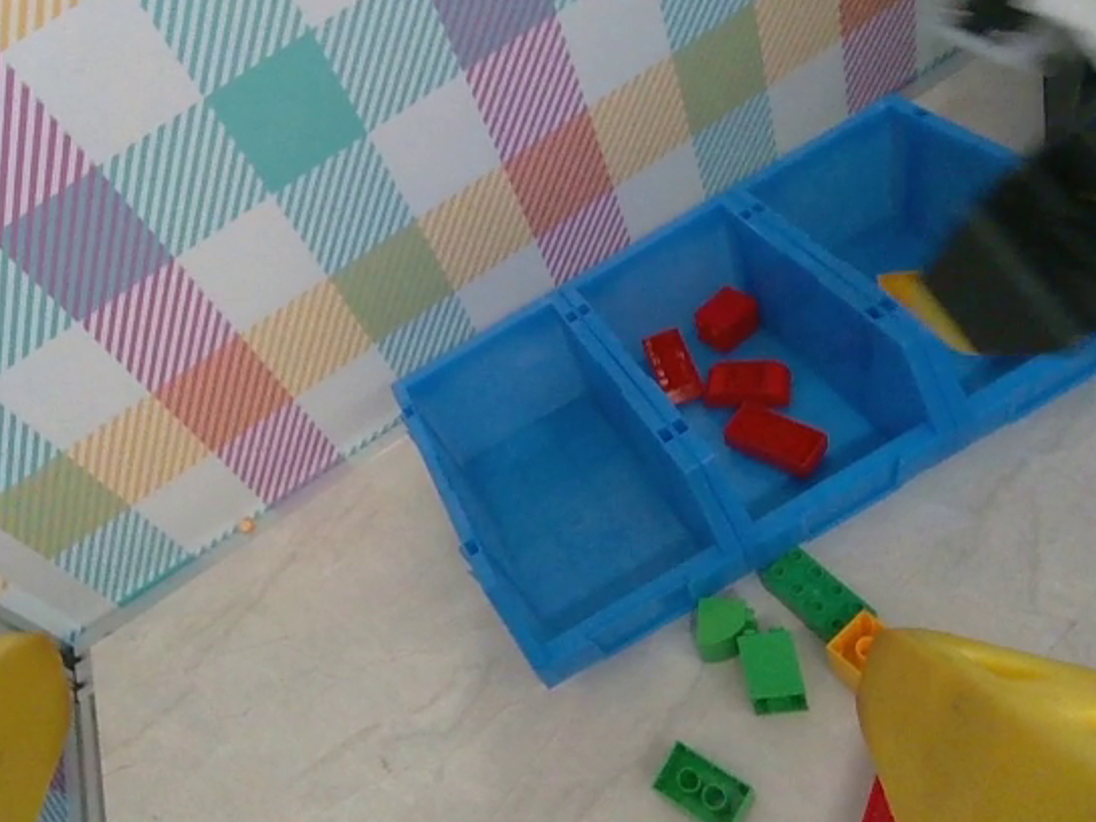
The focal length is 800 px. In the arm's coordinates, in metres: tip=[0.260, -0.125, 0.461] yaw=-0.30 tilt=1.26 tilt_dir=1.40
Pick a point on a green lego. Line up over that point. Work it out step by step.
Green lego: pixel (701, 786)
Spot straight below the gripper: below the picture
Gap right in the picture ≈ -0.014 m
Gap up in the picture ≈ 0.109 m
Picture right, in the arm's axes = (cos(yaw), sin(yaw)) = (cos(-0.30), sin(-0.30)) = (0.955, -0.296)
Picture up, in the arm's axes = (-sin(yaw), cos(yaw)) = (0.296, 0.955)
Move = gap right × picture right + gap up × picture up = -0.014 × (0.955, -0.296) + 0.109 × (0.296, 0.955) = (0.019, 0.108) m
Target = tip + move = (0.260, -0.125) + (0.019, 0.108) = (0.279, -0.017) m
Length of the move = √(0.019² + 0.108²) = 0.110 m
Lined up before the move (within 0.02 m)? 0.110 ≥ 0.02, so no
